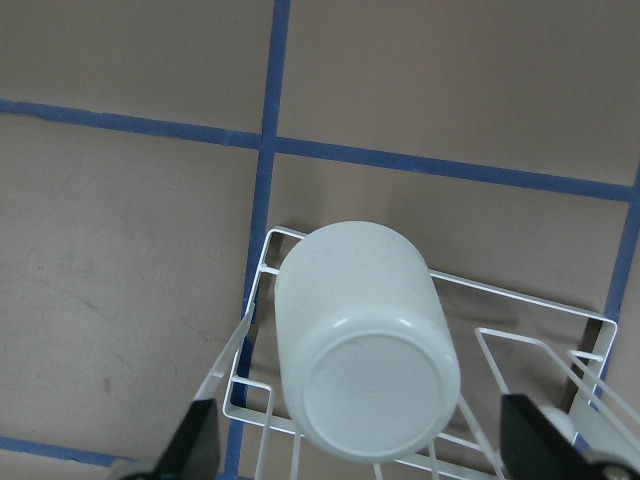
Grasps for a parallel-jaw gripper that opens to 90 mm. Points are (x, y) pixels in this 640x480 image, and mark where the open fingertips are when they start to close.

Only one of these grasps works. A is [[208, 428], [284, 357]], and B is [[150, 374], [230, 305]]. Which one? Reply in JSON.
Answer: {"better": "A", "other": "misses"}

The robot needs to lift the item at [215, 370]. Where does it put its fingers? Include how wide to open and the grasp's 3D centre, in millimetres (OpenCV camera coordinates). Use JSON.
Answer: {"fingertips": [[222, 424], [269, 364]], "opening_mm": 56, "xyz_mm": [-55, 108, 315]}

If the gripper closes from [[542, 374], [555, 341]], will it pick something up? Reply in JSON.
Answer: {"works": true}

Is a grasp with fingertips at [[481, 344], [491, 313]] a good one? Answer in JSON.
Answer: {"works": false, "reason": "slips"}

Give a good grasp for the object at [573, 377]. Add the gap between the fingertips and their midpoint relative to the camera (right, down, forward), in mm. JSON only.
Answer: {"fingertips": [[529, 387], [540, 326]], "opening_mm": 38, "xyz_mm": [125, 72, 276]}

